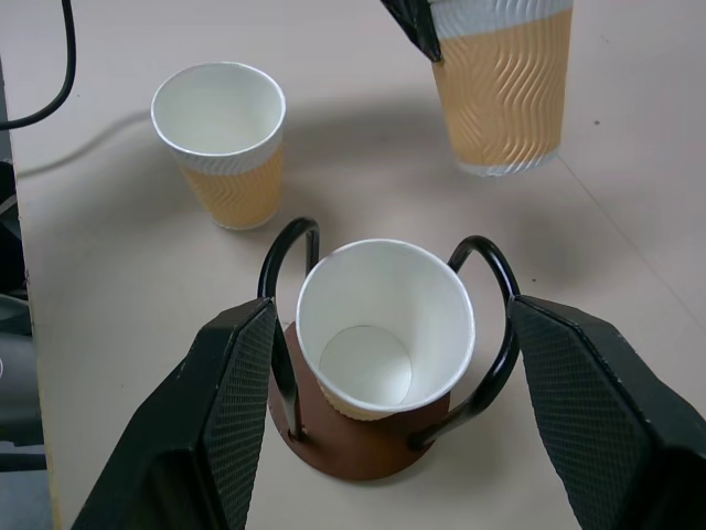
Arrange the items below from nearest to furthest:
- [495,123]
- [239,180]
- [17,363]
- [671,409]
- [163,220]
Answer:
[671,409] → [495,123] → [239,180] → [163,220] → [17,363]

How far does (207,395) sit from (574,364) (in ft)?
0.201

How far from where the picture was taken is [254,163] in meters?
0.246

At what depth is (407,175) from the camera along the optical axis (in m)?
0.339

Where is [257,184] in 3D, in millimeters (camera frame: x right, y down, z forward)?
(-55, -49, 264)

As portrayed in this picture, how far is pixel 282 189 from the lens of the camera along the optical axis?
0.324 metres

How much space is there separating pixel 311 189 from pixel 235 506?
27.3 cm

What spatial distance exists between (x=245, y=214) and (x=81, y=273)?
0.372 ft

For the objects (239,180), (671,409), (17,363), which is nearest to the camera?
(671,409)

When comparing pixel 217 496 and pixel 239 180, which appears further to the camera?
pixel 239 180

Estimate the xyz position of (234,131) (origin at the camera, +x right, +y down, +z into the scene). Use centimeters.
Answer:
(-7.4, -8.8, 28.4)

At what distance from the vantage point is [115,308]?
0.891 feet

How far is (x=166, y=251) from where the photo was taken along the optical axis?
0.294 m

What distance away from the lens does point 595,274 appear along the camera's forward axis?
0.313 meters

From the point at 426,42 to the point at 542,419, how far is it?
174mm

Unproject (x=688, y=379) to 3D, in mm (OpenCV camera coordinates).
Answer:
(222, 74, 280)

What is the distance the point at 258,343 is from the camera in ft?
0.294

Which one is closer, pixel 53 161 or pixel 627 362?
pixel 627 362

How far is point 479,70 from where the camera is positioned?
19.8 cm

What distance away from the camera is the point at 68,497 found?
223 mm

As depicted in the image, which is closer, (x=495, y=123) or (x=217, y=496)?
(x=217, y=496)

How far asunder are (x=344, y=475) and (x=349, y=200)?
0.185 meters

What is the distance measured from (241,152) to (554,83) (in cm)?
15.9
